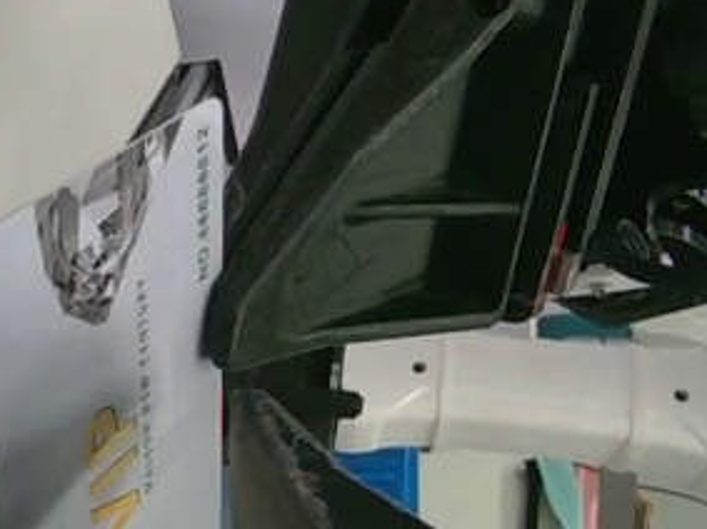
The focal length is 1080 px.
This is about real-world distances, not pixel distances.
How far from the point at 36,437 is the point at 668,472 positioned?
1.474 feet

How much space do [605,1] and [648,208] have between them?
4.55 inches

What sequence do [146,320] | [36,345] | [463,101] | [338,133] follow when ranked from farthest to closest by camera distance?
[463,101], [338,133], [146,320], [36,345]

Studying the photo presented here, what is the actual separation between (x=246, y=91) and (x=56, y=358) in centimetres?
69.5

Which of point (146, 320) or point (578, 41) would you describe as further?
point (578, 41)

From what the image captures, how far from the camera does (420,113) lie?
20.5 centimetres

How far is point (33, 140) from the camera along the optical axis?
53.7 centimetres

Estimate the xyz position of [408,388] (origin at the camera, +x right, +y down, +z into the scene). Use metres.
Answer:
(0.024, 0.059, 0.536)

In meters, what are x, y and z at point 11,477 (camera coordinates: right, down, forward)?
(-0.045, 0.028, 0.137)

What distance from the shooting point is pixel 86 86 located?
60.2 cm

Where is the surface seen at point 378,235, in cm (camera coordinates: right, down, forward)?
(0.4, -0.5, 20.3)

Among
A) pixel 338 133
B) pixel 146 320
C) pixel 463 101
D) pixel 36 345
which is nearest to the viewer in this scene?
pixel 36 345

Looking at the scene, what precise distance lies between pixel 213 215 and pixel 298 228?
0.017 metres

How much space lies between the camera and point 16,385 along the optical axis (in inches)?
5.25

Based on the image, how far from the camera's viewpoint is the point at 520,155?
221mm

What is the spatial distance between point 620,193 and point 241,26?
1.636ft

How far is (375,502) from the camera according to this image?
101mm

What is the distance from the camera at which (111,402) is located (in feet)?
0.504

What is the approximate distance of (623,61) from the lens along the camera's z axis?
0.751 ft

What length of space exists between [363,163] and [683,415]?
390 millimetres

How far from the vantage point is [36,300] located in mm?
132

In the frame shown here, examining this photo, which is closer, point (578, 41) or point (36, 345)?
point (36, 345)
